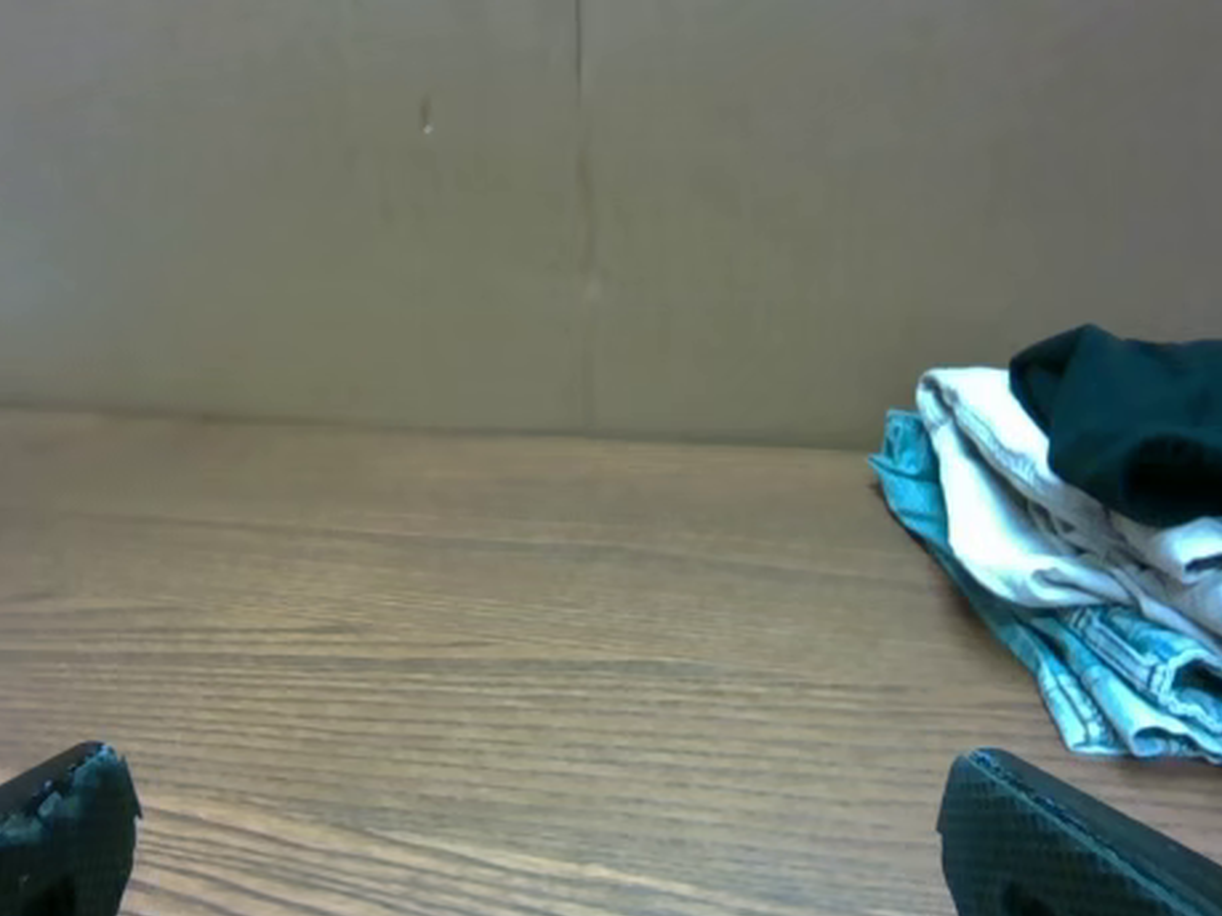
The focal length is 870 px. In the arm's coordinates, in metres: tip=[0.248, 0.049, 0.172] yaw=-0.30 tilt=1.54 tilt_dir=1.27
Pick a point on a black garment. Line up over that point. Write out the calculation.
Black garment: at (1167, 464)
Going straight down, the gripper lands: below the picture
Offset right in the picture ≈ 0.224 m
Offset up in the picture ≈ 0.213 m
Picture right, in the arm's axes = (cos(yaw), sin(yaw)) = (cos(-0.30), sin(-0.30)) = (0.955, -0.296)
Picture up, in the arm's axes = (-sin(yaw), cos(yaw)) = (0.296, 0.955)
Move = offset right × picture right + offset up × picture up = 0.224 × (0.955, -0.296) + 0.213 × (0.296, 0.955) = (0.277, 0.137) m
Target = tip + move = (0.248, 0.049) + (0.277, 0.137) = (0.525, 0.186) m
Distance to move = √(0.277² + 0.137²) = 0.309 m
Lined up to begin with (within 0.02 m)? 0.309 ≥ 0.02, so no
